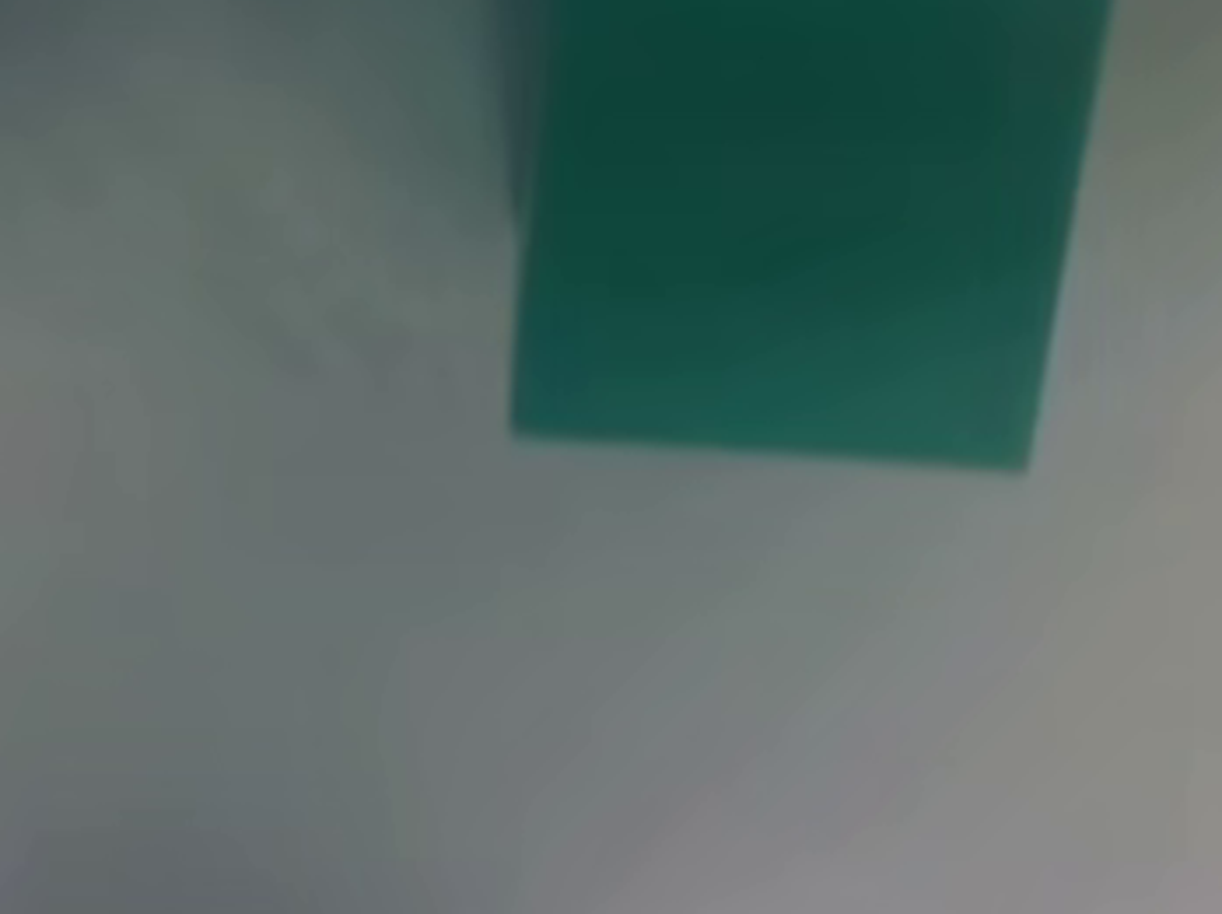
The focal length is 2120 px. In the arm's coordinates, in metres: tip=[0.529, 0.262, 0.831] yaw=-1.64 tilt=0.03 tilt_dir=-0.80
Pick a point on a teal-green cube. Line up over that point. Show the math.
Teal-green cube: at (821, 61)
Spot straight below the gripper: (550, 387)
Error right in the picture ≈ 0.019 m
Error up in the picture ≈ 0.024 m
Picture right, in the arm's axes = (cos(yaw), sin(yaw)) = (cos(-1.64), sin(-1.64)) = (-0.069, -0.998)
Picture up, in the arm's axes = (-sin(yaw), cos(yaw)) = (0.998, -0.069)
Move = error right * picture right + error up * picture up = 0.019 * (-0.069, -0.998) + 0.024 * (0.998, -0.069) = (0.023, -0.021) m
Target = tip + move = (0.529, 0.262) + (0.023, -0.021) = (0.552, 0.241) m
Length of the move = sqrt(0.023^2 + (-0.021)^2) = 0.031 m
Lined up already (within 0.02 m)? 0.031 >= 0.02, so no
